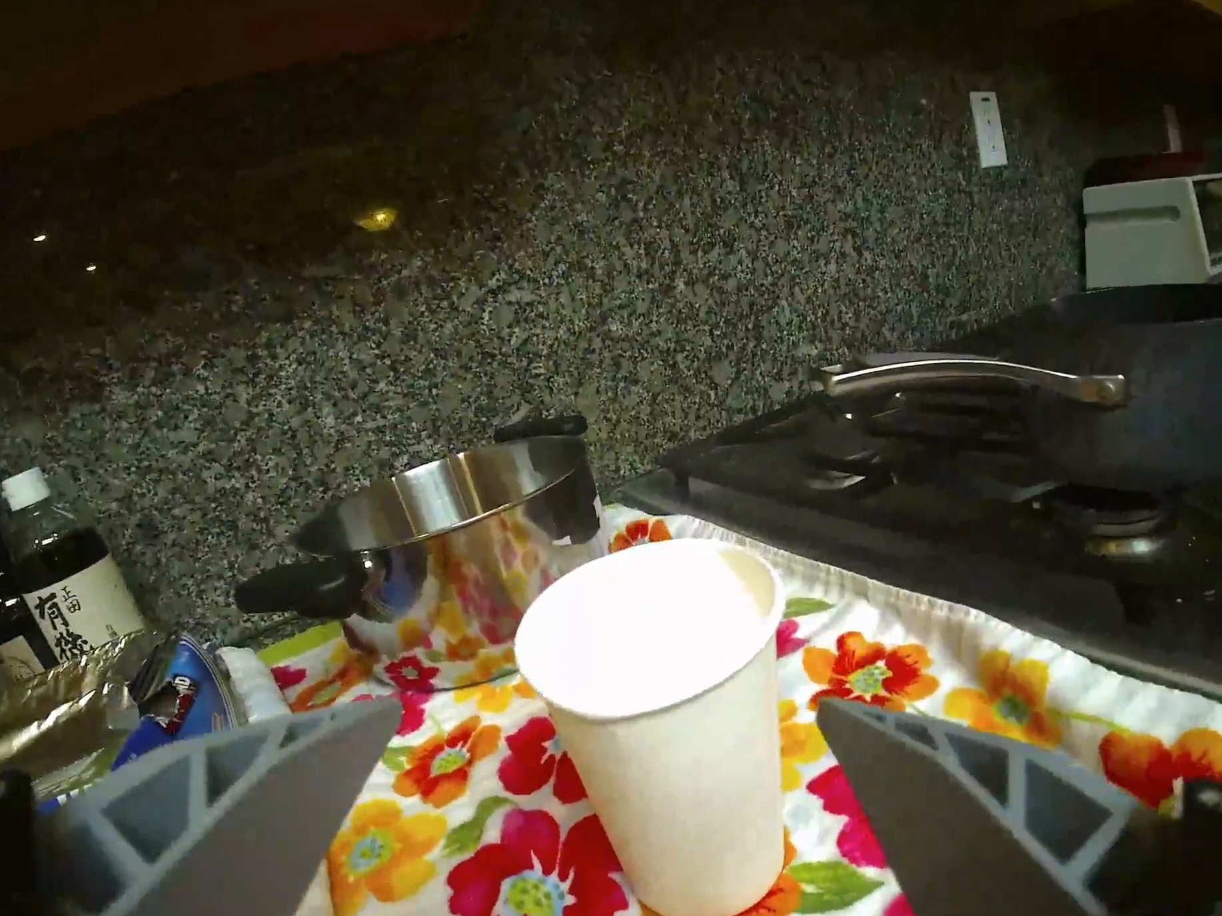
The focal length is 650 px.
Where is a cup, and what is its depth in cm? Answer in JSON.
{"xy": [645, 651], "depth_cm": 22.2}
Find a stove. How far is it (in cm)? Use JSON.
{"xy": [918, 490], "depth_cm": 43.4}
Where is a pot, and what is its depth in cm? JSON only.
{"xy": [426, 563], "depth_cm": 33.4}
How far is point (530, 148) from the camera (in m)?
0.583
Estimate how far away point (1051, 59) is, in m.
0.900
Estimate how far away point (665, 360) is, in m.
0.697
